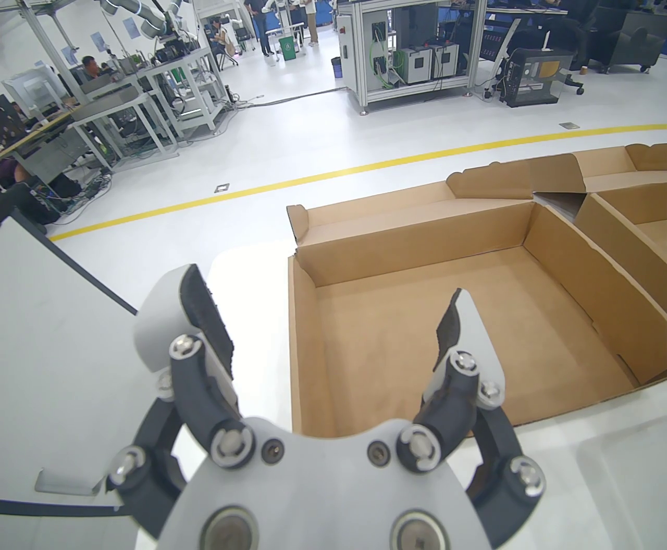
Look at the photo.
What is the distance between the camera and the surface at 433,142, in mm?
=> 2066
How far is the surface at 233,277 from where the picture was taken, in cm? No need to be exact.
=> 39
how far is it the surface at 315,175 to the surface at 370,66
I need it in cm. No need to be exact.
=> 146
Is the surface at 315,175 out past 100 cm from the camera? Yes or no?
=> yes
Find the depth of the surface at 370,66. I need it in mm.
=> 2414
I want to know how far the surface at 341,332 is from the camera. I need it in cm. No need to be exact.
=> 30
